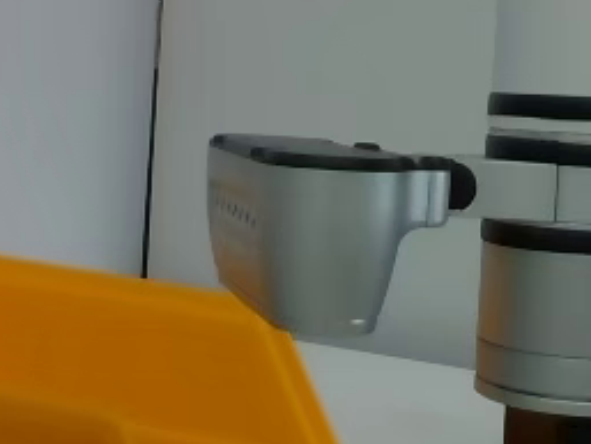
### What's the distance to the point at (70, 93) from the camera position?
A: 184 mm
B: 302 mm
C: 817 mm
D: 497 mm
C

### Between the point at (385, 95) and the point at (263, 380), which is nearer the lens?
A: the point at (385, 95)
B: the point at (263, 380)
B

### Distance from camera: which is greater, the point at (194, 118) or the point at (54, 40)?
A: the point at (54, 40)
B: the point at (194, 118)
B

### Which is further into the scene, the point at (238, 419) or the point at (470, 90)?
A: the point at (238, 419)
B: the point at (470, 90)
B

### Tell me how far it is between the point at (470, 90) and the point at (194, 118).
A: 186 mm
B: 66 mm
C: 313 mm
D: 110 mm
A

